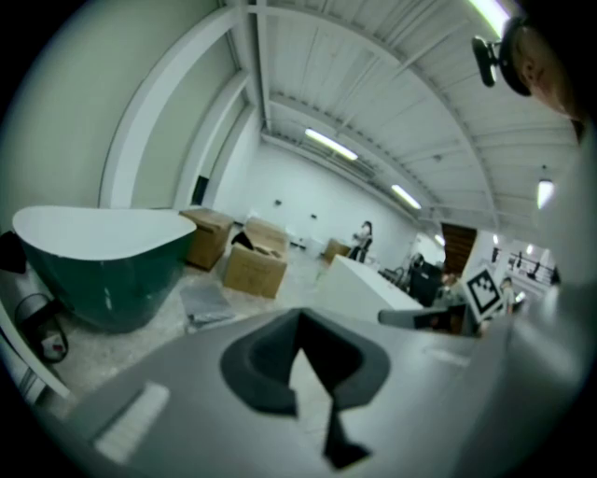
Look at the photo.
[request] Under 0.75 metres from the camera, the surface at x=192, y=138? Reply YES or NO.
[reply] NO
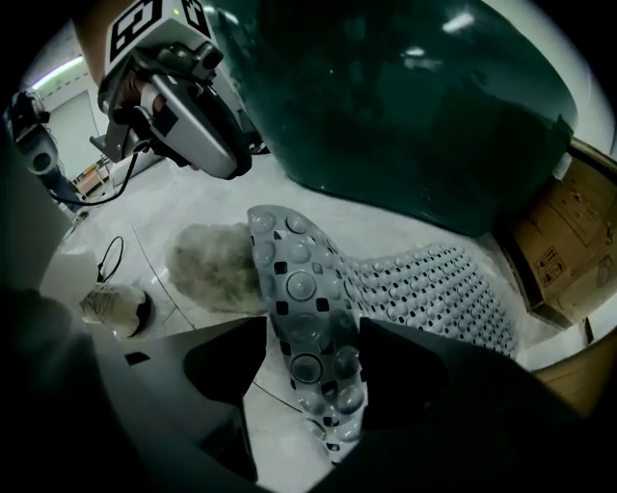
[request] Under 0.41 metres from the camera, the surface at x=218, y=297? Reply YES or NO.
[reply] YES
